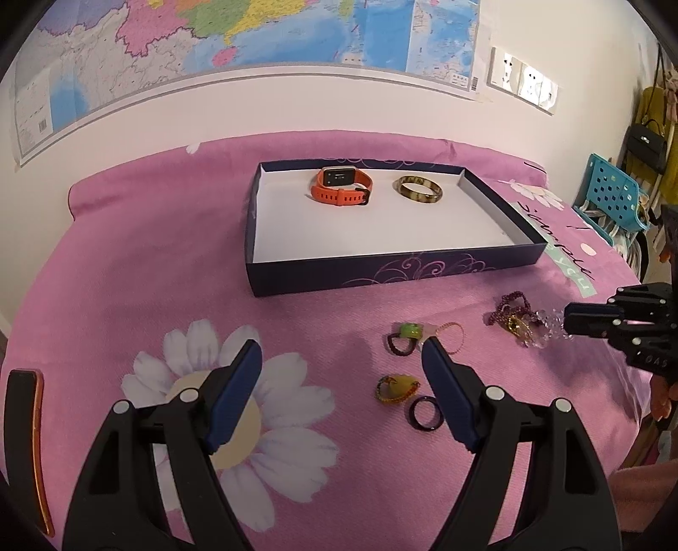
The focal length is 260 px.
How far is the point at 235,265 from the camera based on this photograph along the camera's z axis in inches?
8.03

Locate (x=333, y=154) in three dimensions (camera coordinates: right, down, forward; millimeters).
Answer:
(-12, -185, 375)

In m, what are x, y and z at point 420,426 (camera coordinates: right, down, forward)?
(0.044, 0.085, 0.122)

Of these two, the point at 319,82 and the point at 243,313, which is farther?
the point at 319,82

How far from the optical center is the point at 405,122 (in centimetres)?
38.4

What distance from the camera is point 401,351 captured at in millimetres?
159

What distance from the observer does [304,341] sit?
0.525 feet

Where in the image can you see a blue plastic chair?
(610, 199)

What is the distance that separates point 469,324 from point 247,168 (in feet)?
1.161

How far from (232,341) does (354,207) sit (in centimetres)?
19.0

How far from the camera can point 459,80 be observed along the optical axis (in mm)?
335

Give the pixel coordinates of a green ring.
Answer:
[407,335]

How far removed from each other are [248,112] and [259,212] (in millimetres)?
195

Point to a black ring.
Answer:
[426, 414]

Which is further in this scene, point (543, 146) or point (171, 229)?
point (543, 146)

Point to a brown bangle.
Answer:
(420, 191)

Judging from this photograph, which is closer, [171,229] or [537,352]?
[537,352]

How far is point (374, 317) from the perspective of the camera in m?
0.178

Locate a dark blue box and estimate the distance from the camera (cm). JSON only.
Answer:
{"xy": [394, 267], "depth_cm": 18.9}

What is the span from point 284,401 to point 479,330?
0.479 feet

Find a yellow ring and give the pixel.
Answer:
(396,388)

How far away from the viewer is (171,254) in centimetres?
20.7

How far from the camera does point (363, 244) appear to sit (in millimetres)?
233
